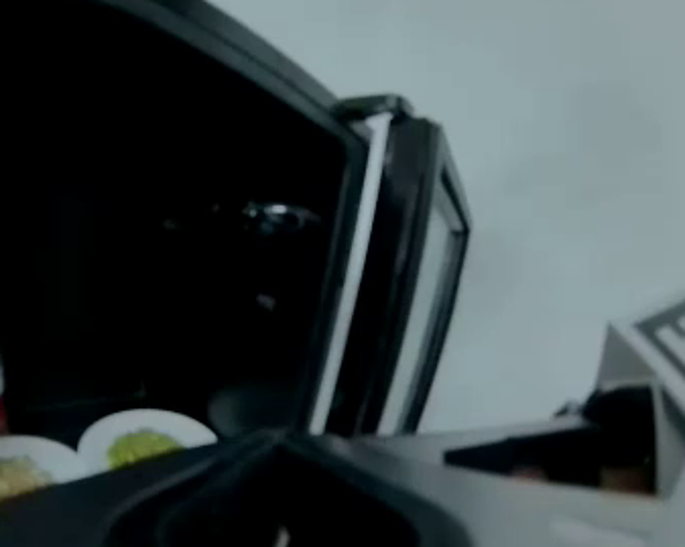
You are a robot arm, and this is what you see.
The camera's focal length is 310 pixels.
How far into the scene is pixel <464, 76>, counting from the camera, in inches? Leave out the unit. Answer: 23.0
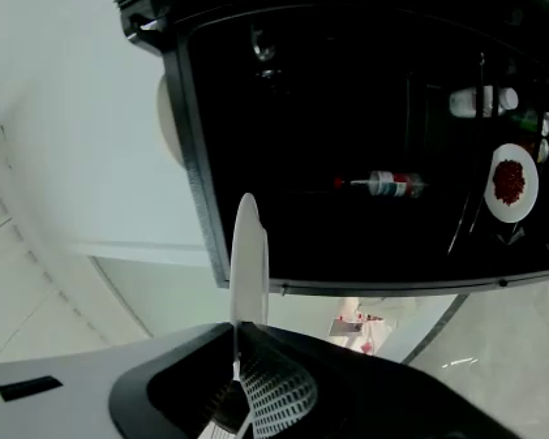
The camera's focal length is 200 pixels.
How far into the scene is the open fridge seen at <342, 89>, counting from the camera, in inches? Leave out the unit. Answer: 15.4
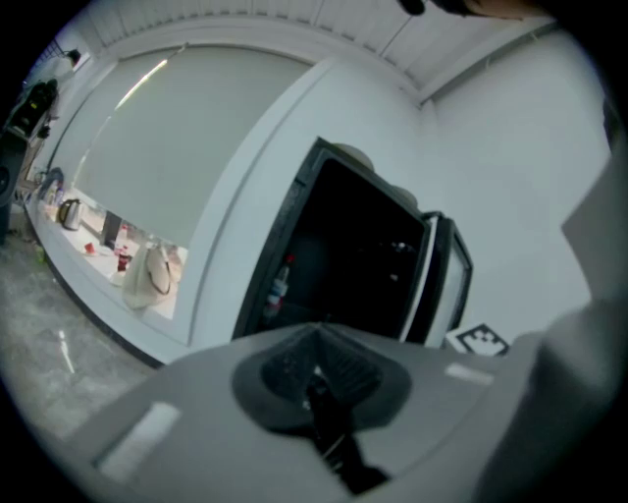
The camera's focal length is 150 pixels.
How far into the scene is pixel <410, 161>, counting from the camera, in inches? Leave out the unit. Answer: 31.9
